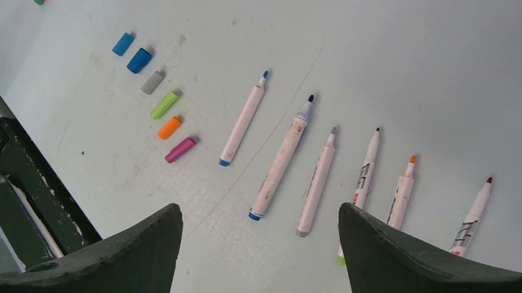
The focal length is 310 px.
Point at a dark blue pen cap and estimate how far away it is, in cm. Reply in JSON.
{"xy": [142, 57], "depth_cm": 38.5}
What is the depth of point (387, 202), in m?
0.283
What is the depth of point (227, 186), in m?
0.344
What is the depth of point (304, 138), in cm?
31.5
